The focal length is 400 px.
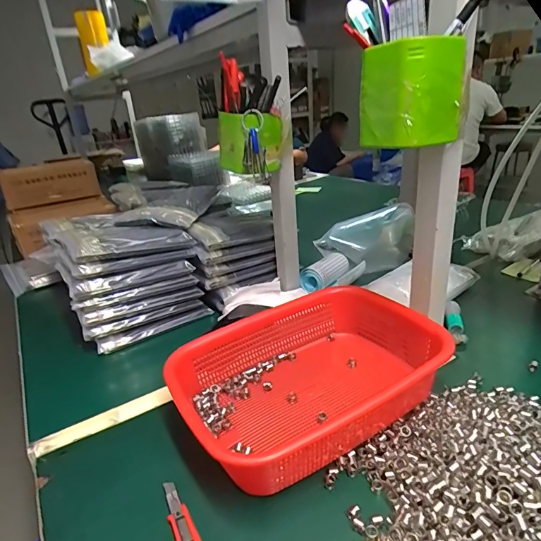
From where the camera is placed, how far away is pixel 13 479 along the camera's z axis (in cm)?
186.0

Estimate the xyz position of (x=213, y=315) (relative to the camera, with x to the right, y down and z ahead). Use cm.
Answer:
(-10.1, 8.1, 71.0)

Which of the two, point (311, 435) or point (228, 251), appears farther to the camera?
point (228, 251)

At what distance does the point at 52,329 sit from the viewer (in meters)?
0.907

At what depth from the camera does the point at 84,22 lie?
1.666m

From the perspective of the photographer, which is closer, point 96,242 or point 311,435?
point 311,435

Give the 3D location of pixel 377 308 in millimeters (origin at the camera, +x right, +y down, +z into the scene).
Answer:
(141, 51, 532)

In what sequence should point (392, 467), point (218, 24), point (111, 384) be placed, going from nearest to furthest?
point (392, 467) → point (111, 384) → point (218, 24)

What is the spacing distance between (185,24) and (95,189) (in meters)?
0.701

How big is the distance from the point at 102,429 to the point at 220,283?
1.008 ft

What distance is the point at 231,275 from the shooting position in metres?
0.711

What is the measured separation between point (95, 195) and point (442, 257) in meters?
1.254

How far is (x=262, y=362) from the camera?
0.531 metres

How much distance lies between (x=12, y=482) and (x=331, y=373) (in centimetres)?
205.3

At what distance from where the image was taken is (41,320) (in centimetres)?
91.8

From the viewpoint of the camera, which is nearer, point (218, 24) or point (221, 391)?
point (221, 391)

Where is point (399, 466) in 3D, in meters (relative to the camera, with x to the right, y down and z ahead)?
(0.118, 0.180, 0.360)

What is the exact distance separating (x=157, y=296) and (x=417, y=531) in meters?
0.492

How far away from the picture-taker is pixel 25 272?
1.014m

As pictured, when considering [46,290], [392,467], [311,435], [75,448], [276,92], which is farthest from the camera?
[46,290]

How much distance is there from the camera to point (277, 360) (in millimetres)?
535

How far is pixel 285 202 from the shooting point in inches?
27.09

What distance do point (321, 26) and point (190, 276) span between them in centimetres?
45.0
